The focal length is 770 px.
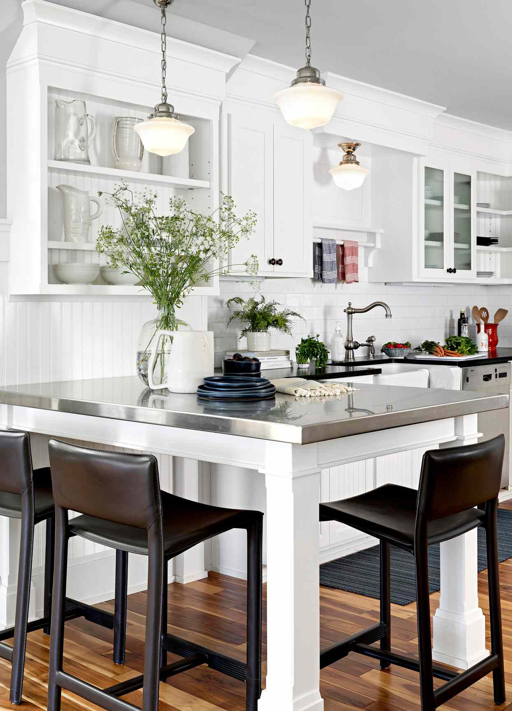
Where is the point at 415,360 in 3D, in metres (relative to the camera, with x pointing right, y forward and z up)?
(1.05, 5.09, -0.03)

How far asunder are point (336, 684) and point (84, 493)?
3.91ft

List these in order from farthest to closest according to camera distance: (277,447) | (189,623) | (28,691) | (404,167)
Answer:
(404,167) > (189,623) > (28,691) > (277,447)

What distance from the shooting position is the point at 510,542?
4375mm

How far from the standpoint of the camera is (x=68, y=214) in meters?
3.23

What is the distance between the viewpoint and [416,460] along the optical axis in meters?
4.41

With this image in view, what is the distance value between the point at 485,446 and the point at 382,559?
69 centimetres

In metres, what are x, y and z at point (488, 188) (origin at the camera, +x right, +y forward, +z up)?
(1.96, 6.54, 1.41)

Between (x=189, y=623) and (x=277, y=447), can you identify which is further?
(x=189, y=623)

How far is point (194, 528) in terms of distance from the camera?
2.25 metres

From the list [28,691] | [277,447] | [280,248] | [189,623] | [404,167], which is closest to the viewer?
[277,447]

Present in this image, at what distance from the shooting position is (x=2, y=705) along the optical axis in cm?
255

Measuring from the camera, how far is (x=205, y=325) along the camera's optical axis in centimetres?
382

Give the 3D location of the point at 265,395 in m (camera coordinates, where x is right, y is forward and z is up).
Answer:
(0.03, 2.53, -0.13)

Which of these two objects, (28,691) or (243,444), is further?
(28,691)

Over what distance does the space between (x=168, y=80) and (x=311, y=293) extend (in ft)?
6.50

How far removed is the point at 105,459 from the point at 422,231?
3828 millimetres

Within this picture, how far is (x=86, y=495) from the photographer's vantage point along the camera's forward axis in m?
2.14

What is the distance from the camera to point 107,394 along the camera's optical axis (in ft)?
9.06

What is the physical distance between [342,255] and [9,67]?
260 cm

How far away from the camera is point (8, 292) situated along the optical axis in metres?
3.16

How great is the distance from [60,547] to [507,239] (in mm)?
5252
